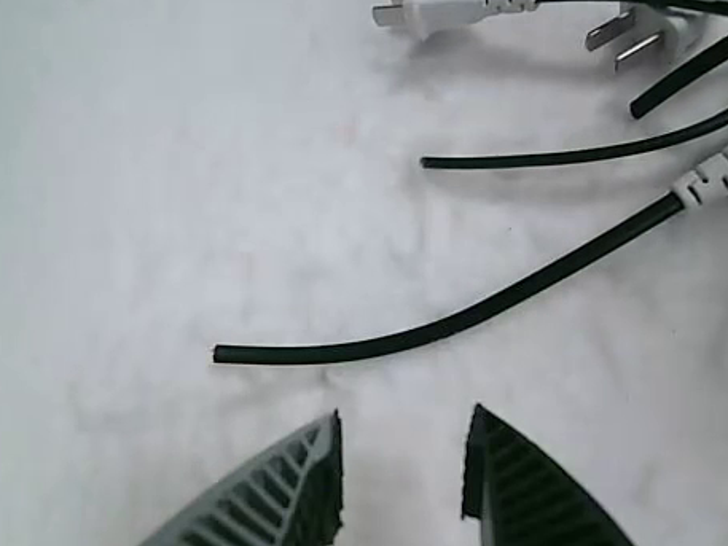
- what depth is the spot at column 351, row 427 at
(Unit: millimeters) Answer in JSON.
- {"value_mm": 188}
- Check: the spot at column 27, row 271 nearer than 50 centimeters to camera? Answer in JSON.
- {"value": true}
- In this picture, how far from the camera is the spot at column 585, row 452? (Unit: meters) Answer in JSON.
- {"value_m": 0.164}
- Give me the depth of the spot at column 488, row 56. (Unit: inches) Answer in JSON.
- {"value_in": 8.8}
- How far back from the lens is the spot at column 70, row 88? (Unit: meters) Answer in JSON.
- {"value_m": 0.294}
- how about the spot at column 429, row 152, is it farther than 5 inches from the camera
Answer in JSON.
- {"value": true}
